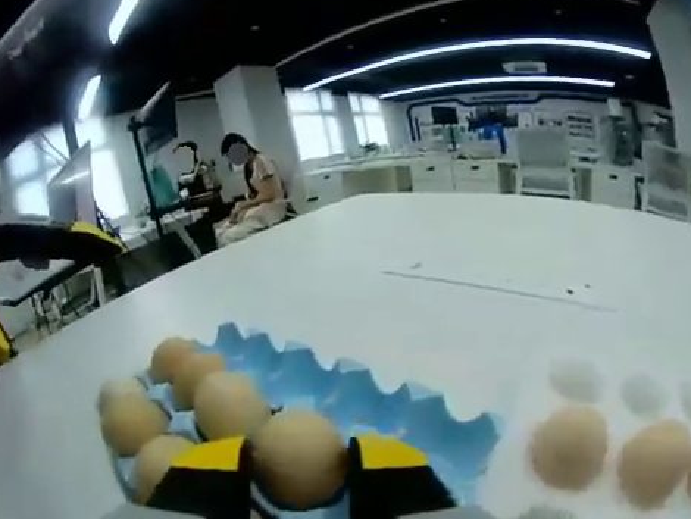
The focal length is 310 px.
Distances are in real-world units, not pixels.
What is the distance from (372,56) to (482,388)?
5355 mm

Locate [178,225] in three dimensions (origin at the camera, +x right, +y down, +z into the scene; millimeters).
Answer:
(-1115, -255, 1870)

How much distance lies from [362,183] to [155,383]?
3248mm

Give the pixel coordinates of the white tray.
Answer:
(584, 380)

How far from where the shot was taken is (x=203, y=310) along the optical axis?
1.209ft

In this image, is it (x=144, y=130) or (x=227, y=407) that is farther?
(x=144, y=130)

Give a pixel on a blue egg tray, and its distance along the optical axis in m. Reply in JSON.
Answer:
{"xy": [415, 409], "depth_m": 0.147}

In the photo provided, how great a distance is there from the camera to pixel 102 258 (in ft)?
0.61

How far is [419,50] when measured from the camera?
388.6 centimetres

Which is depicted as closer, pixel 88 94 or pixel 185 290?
pixel 185 290

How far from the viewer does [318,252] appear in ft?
1.72

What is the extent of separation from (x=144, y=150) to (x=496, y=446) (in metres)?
2.11

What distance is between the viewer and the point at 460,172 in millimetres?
2334

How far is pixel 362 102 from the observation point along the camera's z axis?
5955mm

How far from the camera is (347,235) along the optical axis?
0.59 metres

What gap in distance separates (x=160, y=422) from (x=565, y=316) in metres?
0.33

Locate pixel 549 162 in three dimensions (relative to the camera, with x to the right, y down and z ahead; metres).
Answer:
(1.504, -0.741, 1.827)

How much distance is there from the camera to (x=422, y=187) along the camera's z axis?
2.59 metres

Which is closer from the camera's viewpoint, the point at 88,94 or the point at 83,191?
the point at 83,191
